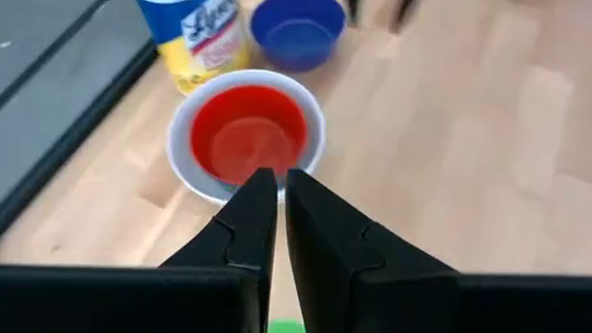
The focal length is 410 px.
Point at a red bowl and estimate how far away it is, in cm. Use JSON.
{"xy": [248, 133], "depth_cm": 45.9}
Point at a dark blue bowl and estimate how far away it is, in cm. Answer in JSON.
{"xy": [299, 18], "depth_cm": 55.7}
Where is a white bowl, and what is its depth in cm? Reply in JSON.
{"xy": [197, 179], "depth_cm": 39.9}
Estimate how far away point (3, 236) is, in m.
0.45
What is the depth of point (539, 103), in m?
0.44
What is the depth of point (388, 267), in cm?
5.8
